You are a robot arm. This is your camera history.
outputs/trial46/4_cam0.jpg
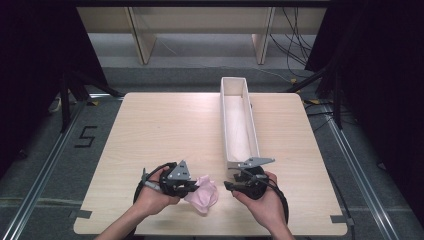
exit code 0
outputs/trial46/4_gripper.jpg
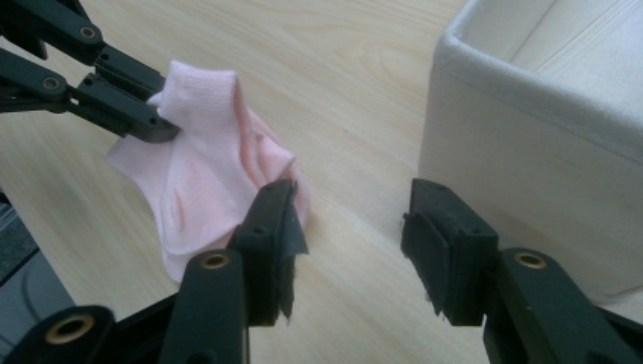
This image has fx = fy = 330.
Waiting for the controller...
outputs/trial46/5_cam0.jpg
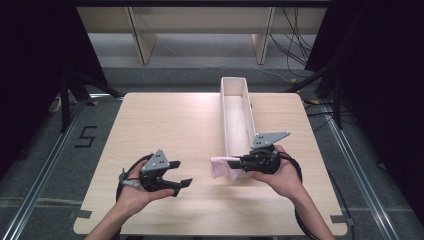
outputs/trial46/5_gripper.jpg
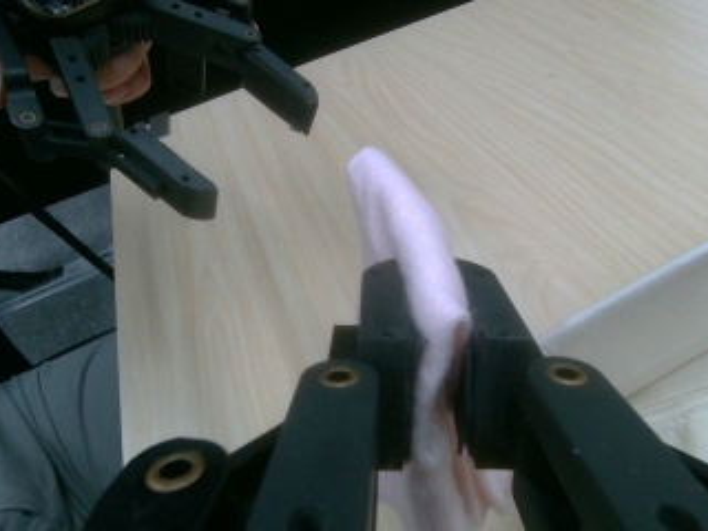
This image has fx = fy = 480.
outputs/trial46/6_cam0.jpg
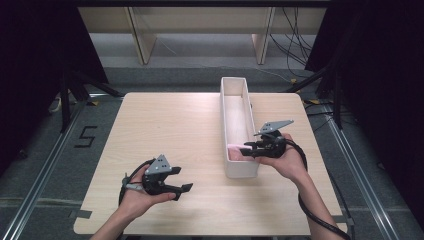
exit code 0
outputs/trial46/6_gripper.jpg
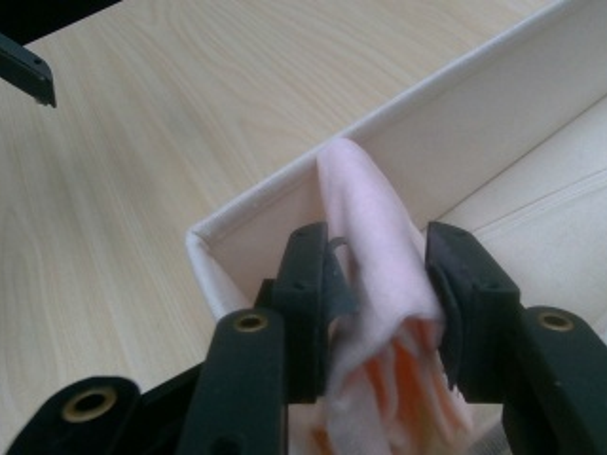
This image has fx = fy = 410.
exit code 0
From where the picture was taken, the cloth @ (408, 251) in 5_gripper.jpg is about 0.10m away.
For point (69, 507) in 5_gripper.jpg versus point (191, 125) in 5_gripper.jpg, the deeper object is point (191, 125) in 5_gripper.jpg.
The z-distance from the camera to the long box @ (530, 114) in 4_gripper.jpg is 0.09m.
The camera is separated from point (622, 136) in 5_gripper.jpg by 0.34m.
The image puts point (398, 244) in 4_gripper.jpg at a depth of 0.18m.
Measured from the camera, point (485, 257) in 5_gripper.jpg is 0.30m away.
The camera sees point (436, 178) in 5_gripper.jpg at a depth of 0.35m.
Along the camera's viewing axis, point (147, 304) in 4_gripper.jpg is 0.19m out.
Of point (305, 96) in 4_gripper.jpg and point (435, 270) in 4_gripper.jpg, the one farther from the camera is point (305, 96) in 4_gripper.jpg.
